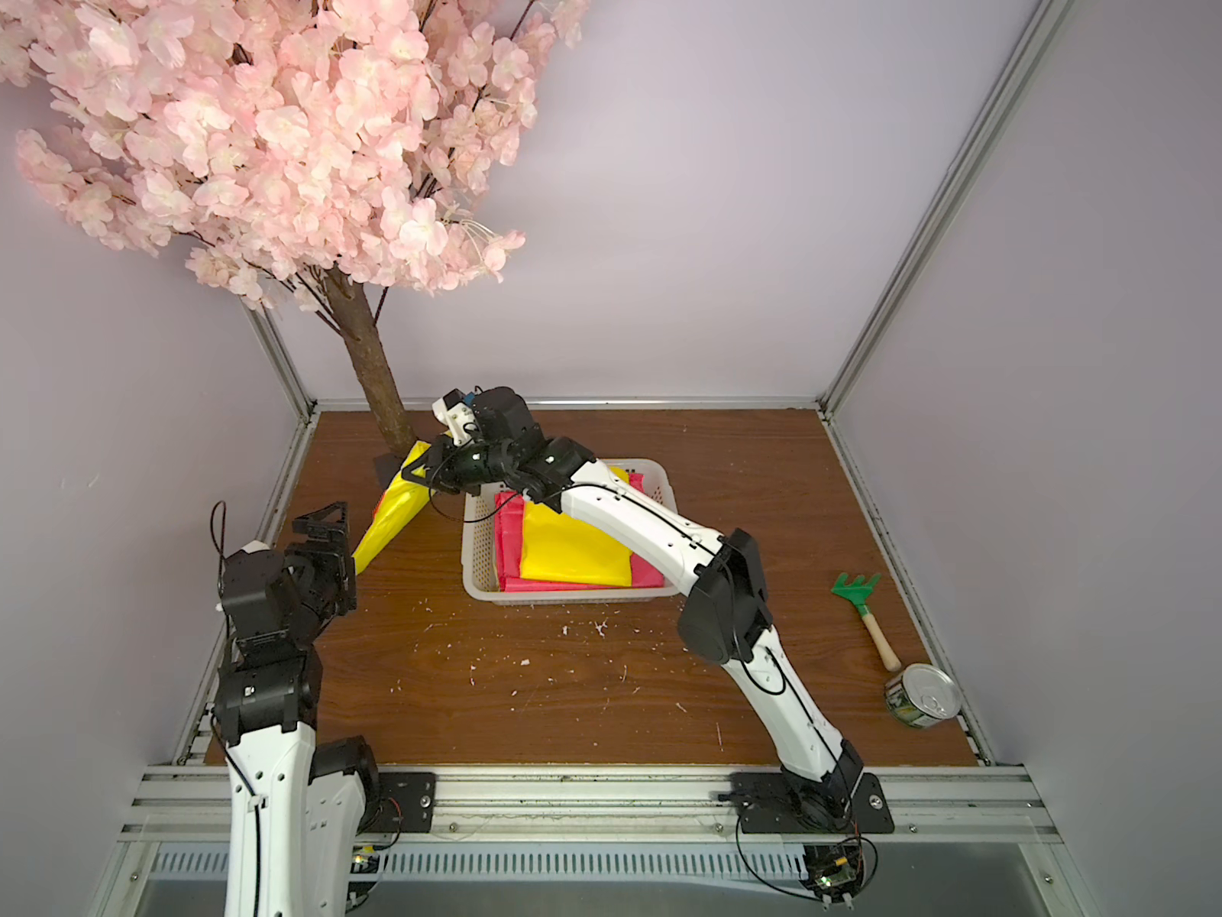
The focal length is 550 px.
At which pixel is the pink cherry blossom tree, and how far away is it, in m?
(357, 166), 0.513 m
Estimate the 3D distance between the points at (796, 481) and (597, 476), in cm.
64.5
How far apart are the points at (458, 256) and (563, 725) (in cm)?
67.2
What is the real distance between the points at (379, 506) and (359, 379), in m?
0.226
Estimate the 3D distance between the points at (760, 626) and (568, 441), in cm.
30.2
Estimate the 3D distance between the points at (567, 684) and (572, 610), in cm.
12.0
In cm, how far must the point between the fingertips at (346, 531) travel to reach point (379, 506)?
6.7
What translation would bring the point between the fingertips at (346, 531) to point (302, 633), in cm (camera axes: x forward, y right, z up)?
-16.3, 0.9, -8.4
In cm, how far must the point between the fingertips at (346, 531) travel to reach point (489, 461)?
21.9
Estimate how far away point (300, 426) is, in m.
1.268
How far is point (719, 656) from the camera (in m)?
0.583
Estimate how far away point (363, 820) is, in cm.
70.8
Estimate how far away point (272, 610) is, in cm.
53.4
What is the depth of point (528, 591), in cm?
84.2
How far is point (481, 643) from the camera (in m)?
0.894
